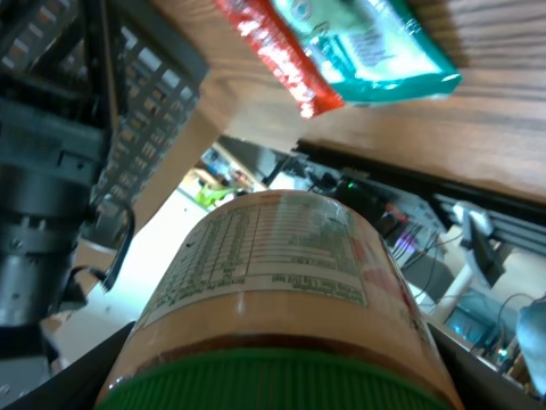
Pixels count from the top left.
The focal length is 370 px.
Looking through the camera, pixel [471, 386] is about 64 mm away.
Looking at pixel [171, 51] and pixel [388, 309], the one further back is pixel [171, 51].
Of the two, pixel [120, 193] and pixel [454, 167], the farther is pixel [120, 193].
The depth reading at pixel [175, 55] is 474 mm.
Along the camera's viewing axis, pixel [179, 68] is 479 mm out.
